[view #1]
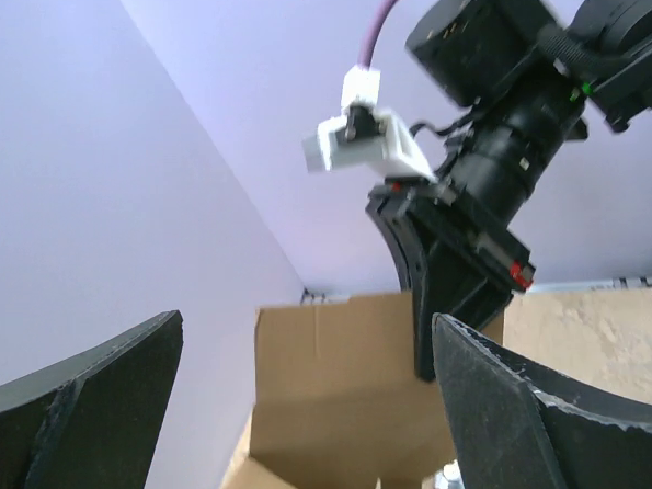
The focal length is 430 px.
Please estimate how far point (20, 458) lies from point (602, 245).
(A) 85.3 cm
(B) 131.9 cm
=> (A)
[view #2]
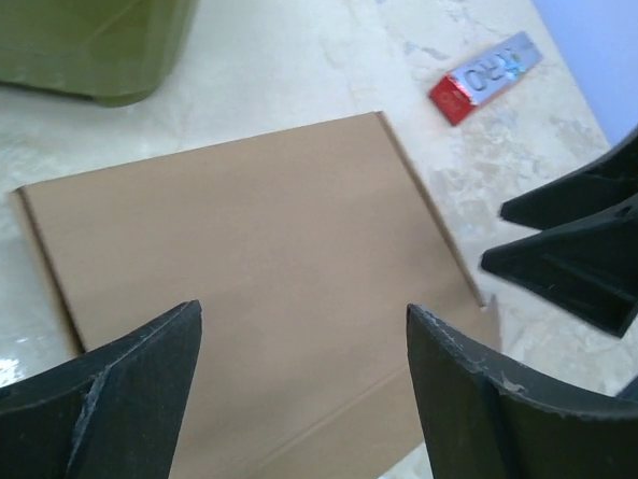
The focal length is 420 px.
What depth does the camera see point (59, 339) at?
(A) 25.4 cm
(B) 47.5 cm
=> (A)
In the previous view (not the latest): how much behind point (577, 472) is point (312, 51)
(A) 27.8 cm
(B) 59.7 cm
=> (B)
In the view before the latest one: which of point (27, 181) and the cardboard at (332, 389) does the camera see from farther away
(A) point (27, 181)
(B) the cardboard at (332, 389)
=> (A)
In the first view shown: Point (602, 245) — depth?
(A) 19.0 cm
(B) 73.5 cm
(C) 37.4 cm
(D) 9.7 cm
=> (B)
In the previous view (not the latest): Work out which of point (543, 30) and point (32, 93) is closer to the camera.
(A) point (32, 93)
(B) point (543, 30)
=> (B)
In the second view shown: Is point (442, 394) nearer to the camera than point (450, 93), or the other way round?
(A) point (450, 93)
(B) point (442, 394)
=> (B)
